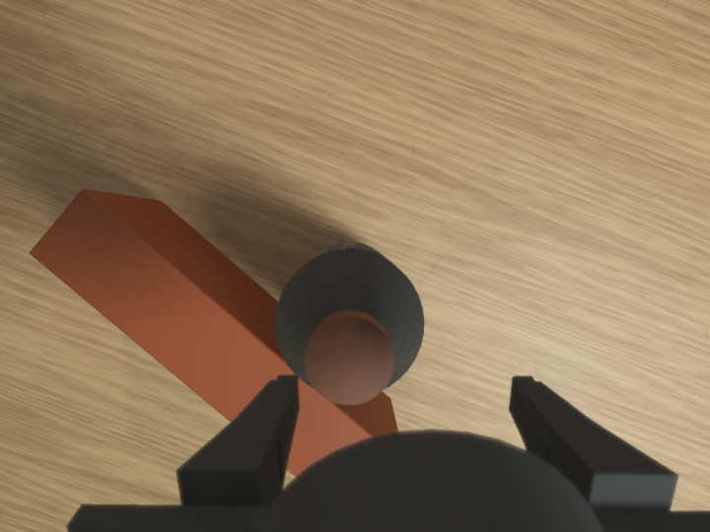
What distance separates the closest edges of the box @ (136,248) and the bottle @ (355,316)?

roughly 0.9 cm

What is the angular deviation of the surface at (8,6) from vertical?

roughly 90°

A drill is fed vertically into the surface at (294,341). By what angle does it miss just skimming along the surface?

roughly 27°

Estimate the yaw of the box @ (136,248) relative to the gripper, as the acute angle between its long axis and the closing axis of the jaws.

roughly 42°

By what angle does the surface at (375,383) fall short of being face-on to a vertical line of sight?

roughly 0°

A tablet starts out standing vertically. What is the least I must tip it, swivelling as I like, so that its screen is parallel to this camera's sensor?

roughly 86°

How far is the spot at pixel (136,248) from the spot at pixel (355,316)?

roughly 15.2 cm

